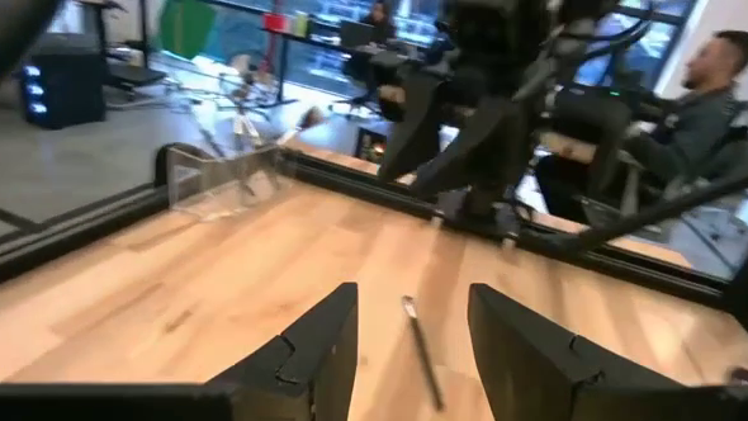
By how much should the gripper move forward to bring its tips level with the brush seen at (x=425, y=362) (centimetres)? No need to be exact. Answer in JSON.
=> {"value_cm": 20}
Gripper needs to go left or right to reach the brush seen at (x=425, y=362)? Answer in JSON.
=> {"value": "right"}
